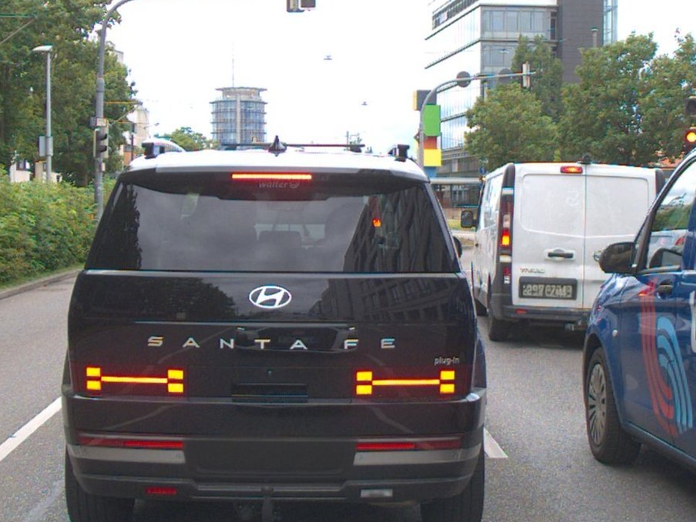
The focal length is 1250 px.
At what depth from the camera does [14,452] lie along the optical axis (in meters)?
7.68

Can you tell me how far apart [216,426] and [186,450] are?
17 cm

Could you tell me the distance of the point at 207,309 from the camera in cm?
496

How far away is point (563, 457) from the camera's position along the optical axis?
770 centimetres

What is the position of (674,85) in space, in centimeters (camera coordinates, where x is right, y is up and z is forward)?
(1614, 830, 6206)

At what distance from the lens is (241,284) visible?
4877mm

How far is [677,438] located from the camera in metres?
6.56

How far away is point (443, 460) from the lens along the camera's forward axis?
4.94m

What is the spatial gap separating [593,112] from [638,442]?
2363 inches

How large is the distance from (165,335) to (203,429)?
39cm

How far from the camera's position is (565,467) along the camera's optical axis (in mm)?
7303

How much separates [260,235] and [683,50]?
184 ft

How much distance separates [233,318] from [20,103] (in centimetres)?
4689

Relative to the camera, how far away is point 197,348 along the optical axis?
4.91 metres

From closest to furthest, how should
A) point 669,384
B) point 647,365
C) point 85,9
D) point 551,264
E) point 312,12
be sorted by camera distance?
point 669,384, point 647,365, point 551,264, point 312,12, point 85,9

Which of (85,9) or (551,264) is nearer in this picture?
(551,264)

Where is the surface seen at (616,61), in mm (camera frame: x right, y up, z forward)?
(14157, 10037, 66153)

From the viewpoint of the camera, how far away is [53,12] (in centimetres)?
4569

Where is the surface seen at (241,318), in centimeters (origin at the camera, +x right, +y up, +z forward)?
(-41, -21, 485)

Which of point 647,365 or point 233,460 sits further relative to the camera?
point 647,365

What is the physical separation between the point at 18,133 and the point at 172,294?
156 feet

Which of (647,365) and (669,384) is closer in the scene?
(669,384)

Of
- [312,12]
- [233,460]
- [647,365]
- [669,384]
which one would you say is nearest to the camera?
[233,460]
